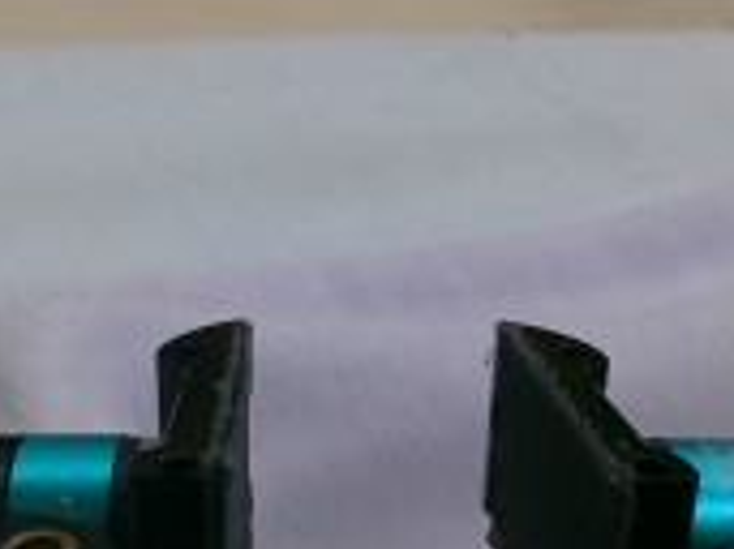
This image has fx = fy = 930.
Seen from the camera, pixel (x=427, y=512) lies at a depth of nineteen centimetres.
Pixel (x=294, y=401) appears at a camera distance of nineteen centimetres.
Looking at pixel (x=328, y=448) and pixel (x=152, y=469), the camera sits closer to pixel (x=152, y=469).
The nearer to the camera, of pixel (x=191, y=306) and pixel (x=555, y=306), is pixel (x=191, y=306).
